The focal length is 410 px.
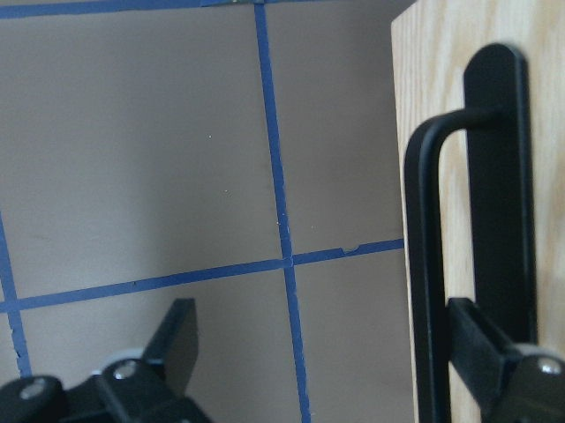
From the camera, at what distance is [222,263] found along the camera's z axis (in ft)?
1.226

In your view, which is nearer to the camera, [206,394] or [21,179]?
[21,179]

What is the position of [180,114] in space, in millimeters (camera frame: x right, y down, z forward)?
(-94, -83, 355)

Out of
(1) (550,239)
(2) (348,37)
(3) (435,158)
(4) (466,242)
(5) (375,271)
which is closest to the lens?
(3) (435,158)

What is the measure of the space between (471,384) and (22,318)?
1.192ft

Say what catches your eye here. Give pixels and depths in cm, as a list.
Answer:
- handle bar (424, 265): 13.8 cm

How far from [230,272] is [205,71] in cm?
17.9

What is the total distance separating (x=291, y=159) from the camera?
0.375 m

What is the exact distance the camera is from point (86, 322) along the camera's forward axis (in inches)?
14.13

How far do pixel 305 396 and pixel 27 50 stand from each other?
38.9 cm

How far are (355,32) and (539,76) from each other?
0.238m

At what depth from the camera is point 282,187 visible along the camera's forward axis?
1.234 ft

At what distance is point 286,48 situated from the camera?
0.365m

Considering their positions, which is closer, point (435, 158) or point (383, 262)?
point (435, 158)

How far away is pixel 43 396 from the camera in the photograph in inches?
3.55

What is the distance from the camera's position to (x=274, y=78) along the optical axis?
36.6cm

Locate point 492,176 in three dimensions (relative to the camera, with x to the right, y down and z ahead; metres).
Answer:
(0.092, -0.015, 0.187)

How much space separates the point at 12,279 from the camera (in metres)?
0.345
